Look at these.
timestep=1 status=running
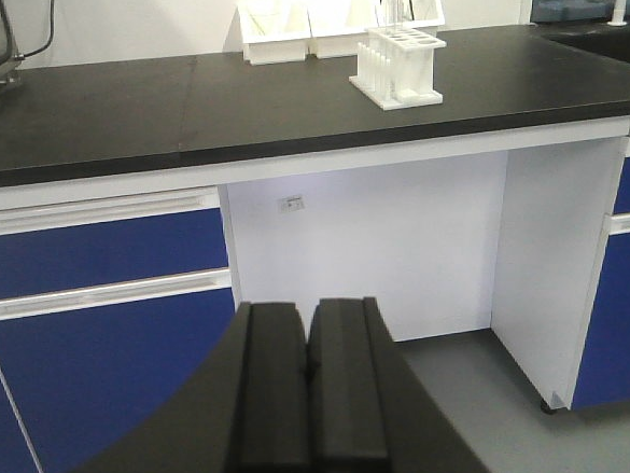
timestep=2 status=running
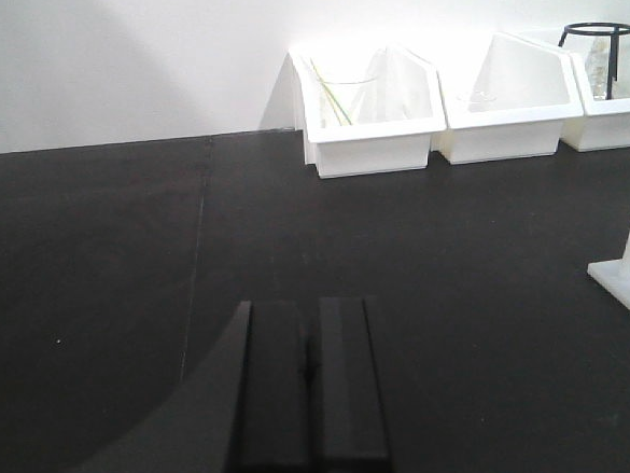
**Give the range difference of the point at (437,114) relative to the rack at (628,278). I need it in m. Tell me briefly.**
by 0.18 meters

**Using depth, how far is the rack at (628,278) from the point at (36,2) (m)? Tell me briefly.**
They're about 0.74 meters apart.

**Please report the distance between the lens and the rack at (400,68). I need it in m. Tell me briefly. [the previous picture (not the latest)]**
Somewhere near 0.85 meters.

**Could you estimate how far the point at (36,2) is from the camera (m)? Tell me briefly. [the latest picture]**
It's roughly 0.68 meters from the lens.

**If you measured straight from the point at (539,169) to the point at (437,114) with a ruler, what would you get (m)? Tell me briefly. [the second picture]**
It comes to 0.14 meters.

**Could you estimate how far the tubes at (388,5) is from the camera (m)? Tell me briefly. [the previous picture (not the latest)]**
Its depth is about 1.27 meters.

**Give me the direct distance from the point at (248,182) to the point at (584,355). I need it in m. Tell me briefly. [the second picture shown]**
Somewhere around 0.40 meters.

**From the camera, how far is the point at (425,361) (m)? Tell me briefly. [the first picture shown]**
It's roughly 1.42 meters from the lens.

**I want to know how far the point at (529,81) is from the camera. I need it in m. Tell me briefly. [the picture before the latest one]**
It's 0.94 meters away.

